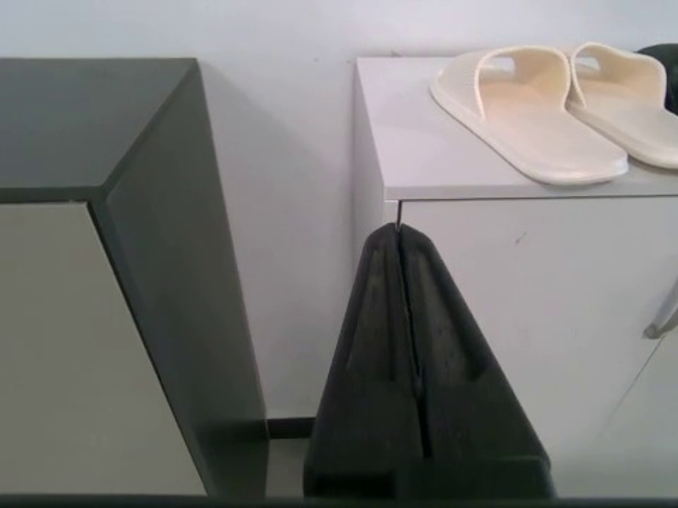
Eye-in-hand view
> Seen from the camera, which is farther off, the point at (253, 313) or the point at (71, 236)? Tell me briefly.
The point at (253, 313) is more distant.
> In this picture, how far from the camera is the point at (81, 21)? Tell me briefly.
Somewhere near 510 mm.
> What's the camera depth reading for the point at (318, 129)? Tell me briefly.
The point at (318, 129) sits about 588 mm away.
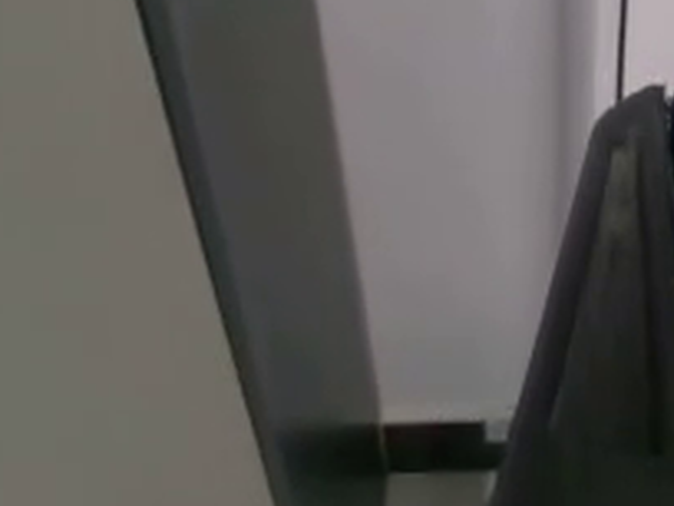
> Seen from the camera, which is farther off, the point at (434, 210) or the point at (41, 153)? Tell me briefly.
The point at (434, 210) is more distant.
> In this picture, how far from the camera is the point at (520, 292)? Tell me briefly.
Somewhere near 935 mm.
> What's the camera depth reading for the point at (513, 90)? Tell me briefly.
The point at (513, 90) sits about 788 mm away.
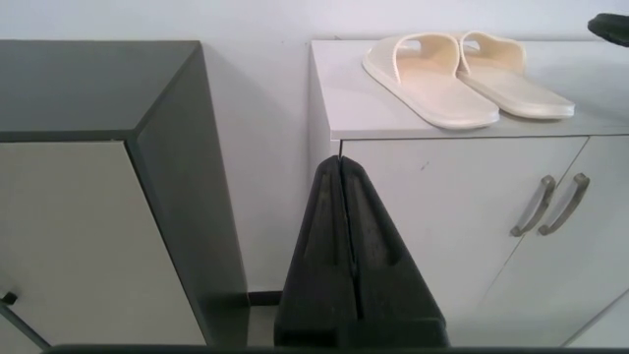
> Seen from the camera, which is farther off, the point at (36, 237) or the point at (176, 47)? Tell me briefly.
The point at (176, 47) is more distant.
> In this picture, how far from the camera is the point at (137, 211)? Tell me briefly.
Somewhere near 342 mm.
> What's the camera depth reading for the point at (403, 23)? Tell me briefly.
The point at (403, 23) sits about 518 mm away.
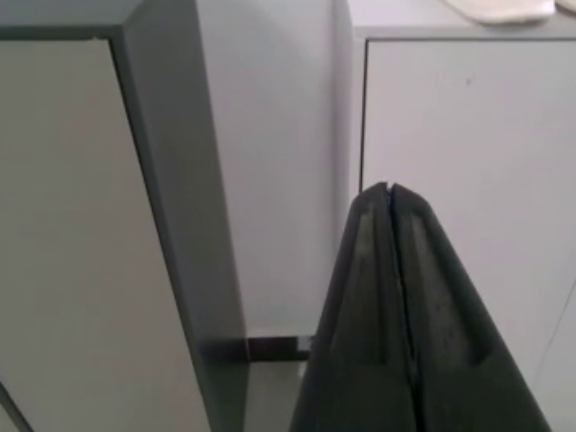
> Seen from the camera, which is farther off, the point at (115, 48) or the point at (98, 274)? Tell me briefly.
The point at (98, 274) is more distant.
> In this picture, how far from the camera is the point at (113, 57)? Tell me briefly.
Somewhere near 416 mm.
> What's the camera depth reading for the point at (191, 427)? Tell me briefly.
The point at (191, 427) sits about 734 mm away.
